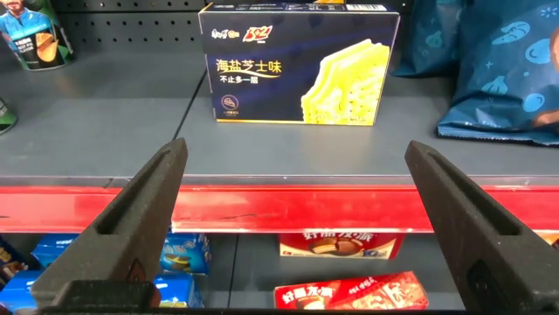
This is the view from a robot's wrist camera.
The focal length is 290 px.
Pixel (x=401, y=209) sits 0.247 meters from the camera.
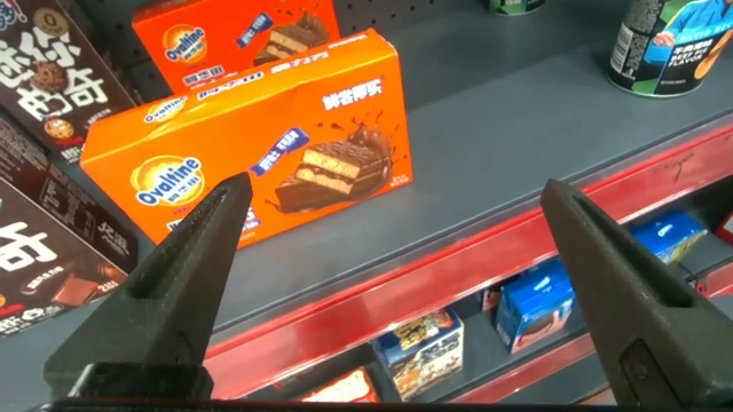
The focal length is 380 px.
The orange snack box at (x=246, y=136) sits 0.209 meters from the camera.
